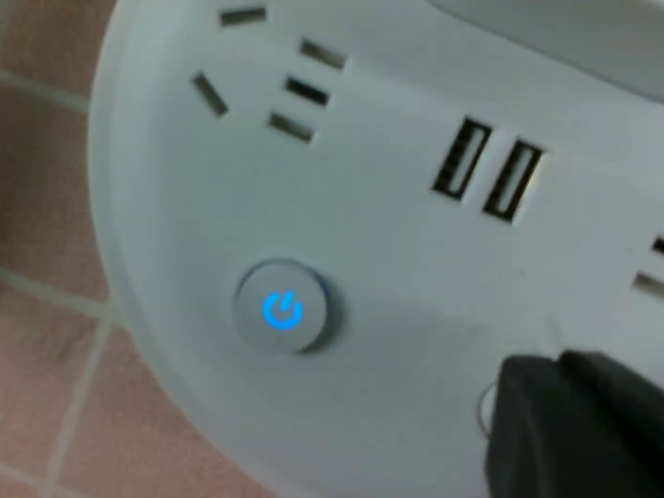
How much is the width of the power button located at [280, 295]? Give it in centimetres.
1.5cm
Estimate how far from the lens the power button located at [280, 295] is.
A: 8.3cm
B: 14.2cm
B
